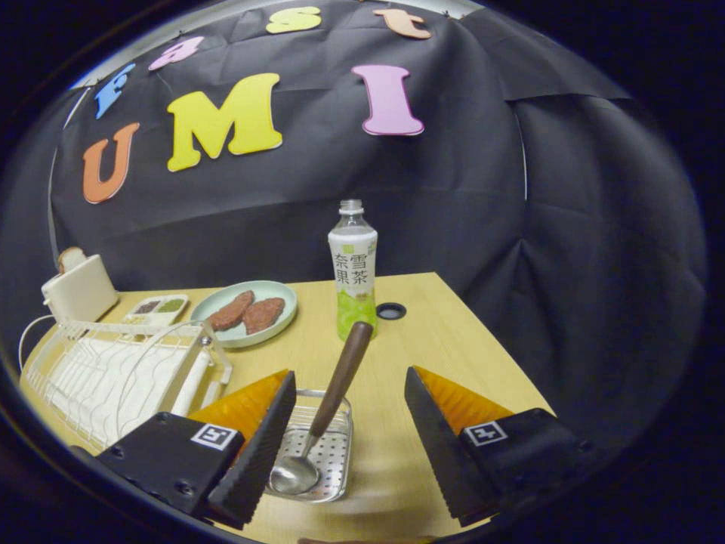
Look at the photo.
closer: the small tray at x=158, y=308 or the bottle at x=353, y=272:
The bottle
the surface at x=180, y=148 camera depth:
429mm
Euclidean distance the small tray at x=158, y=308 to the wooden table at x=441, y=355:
574mm
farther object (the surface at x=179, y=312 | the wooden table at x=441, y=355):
The surface at x=179, y=312
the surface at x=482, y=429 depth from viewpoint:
63mm
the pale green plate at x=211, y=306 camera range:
399mm
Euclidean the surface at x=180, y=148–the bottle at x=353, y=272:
636mm
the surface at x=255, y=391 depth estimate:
106mm
